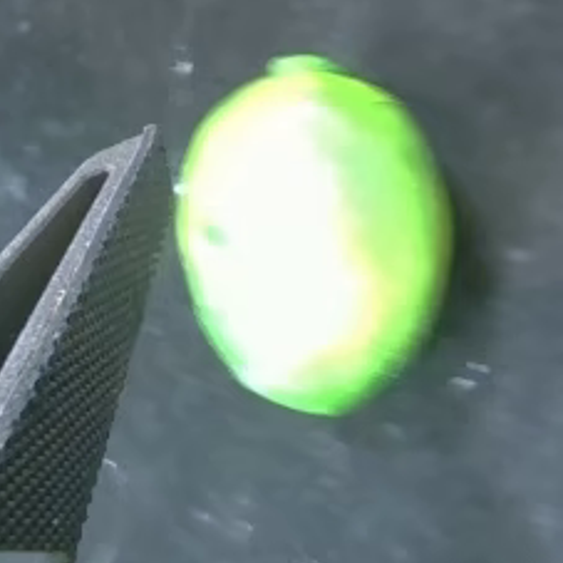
Operator: Does a 5 in opening suffice to grasp the green lemon-shaped fruit near 311,212 across its width?
Options: No | Yes
Robot: Yes
